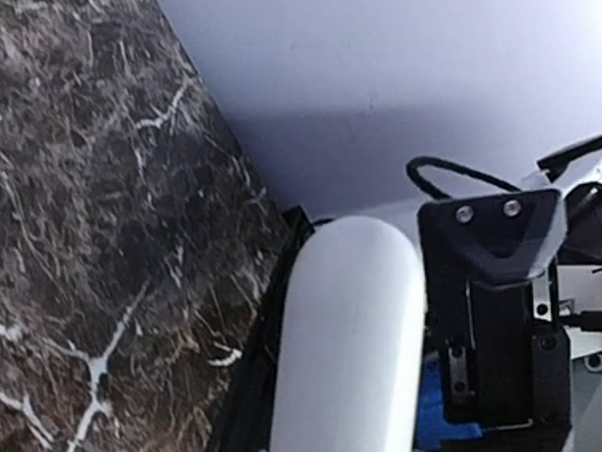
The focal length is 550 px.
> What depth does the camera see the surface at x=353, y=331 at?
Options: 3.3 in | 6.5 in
3.3 in
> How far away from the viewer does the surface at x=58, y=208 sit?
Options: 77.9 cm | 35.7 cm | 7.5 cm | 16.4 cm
35.7 cm
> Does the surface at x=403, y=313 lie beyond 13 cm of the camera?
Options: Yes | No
No
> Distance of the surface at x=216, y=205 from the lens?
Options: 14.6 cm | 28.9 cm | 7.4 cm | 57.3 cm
57.3 cm
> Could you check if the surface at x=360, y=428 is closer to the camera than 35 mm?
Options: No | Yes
No
